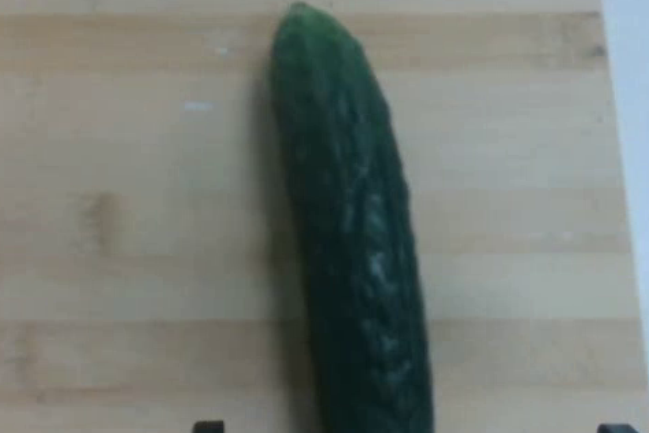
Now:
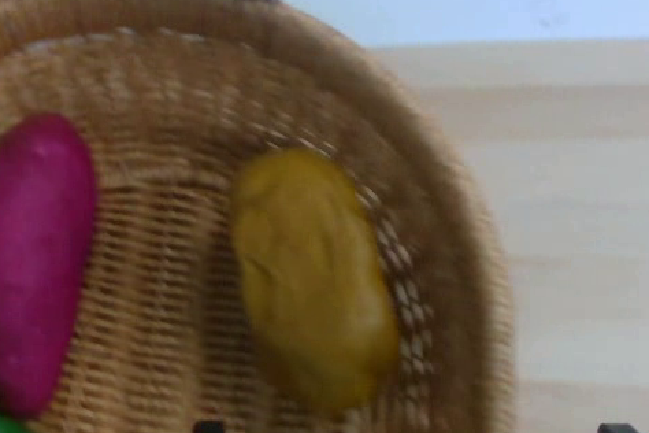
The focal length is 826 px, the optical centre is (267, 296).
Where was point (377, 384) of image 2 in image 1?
out of view
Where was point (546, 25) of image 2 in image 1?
out of view
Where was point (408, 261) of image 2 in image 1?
out of view
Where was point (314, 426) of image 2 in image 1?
out of view
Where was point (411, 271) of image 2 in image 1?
out of view
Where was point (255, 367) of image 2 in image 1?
out of view
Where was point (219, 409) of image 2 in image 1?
out of view
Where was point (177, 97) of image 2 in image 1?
out of view
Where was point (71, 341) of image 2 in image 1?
out of view
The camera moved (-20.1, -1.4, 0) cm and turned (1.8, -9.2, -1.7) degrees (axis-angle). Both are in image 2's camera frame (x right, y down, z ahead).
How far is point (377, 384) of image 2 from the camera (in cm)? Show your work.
Match in image 1: out of view, so can't triangulate
Estimated depth: about 26.8 cm
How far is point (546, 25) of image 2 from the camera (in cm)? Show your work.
Match in image 1: out of view, so can't triangulate
Estimated depth: about 35.9 cm
